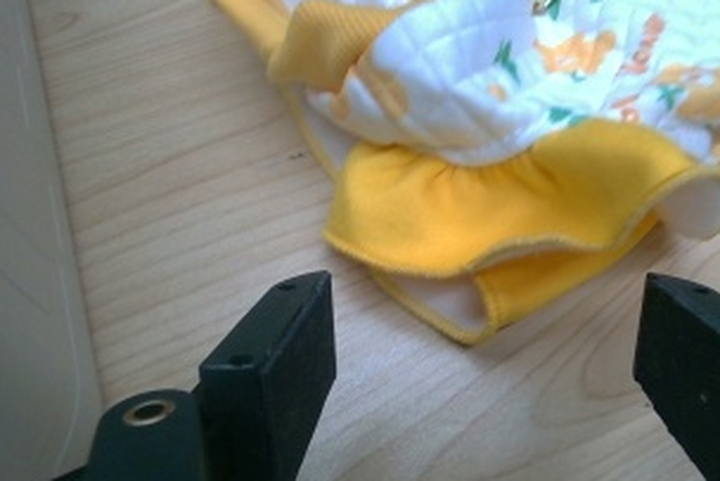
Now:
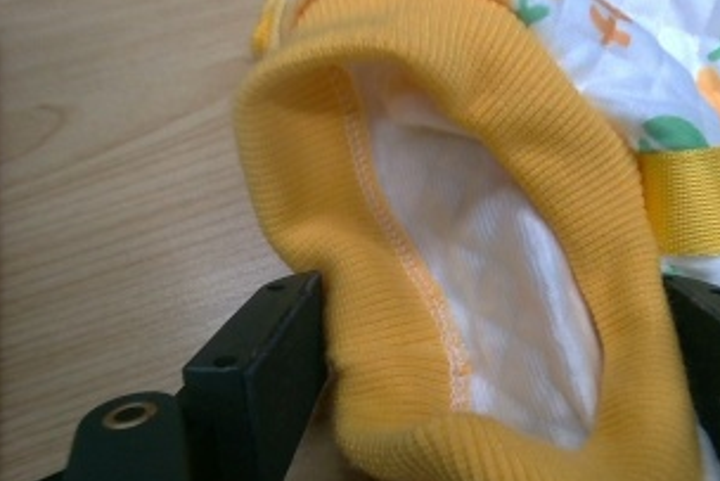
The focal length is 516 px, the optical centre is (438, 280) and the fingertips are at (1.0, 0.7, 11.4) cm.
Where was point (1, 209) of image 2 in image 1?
[43, 60]
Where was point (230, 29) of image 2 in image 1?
out of view
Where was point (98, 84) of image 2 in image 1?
out of view
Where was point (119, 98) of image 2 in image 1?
[113, 5]
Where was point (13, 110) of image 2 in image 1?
[42, 16]
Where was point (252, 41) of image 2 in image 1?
out of view
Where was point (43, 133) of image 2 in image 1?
[65, 24]
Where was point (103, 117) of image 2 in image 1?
[104, 14]
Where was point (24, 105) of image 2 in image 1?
[49, 12]
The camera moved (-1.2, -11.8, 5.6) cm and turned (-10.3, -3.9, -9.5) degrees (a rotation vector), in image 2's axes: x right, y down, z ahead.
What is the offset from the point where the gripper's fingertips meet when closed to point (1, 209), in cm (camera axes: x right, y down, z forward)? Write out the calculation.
In image 1: (43, 60)
Lens distortion: small
Corrected for the turn = (43, 60) rotated by (10.3, 3.9, 9.5) degrees = (108, -112)
Shift in y = -112 - 209 = -321 px
Pixels from centre = -112 - 280 = -392 px
Depth = (focal length × move down - pixels from centre × move ahead) / shift = (516 × (-11.8) - (-392) × 5.6) / (-321) = (-6088.8 - (-2195.2)) / (-321) = -3893.6 / (-321) = 12.1 cm
Right of the camera ≈ -10.4 cm
Down from the camera ≈ -1.7 cm
Offset = (right, down, depth) - fingertips = (-10.4, -1.7, 12.1) - (1.0, 0.7, 11.4) = (-11.4, -2.4, 0.7) cm
Between the fingers? no
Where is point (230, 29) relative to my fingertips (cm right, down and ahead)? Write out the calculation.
In image 1: out of view, so can't triangulate
Depth ≈ 14.2 cm
Right of the camera = (x - centre x) × depth / focal length = (230 - 438) × 14.2 / 516 = -5.7 cm
Down from the camera = (y - centre y) × depth / focal length = (29 - 280) × 14.2 / 516 = -6.9 cm
Offset = (right, down, depth) - fingertips = (-5.7, -6.9, 14.2) - (1.0, 0.7, 11.4) = (-6.7, -7.6, 2.8) cm
Between the fingers? no
